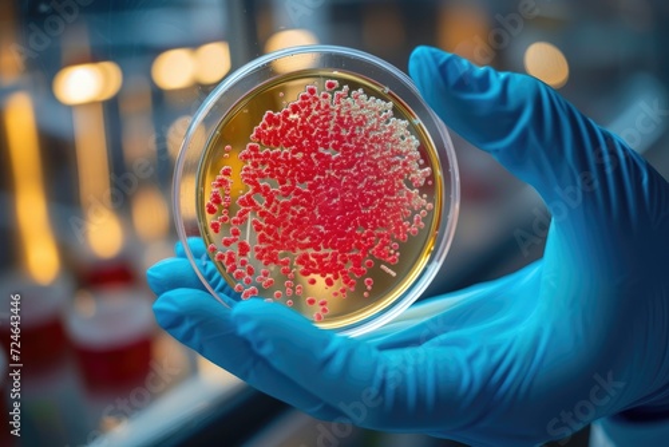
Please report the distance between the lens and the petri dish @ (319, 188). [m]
approximately 0.34 metres
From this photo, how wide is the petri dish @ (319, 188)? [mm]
approximately 87 millimetres
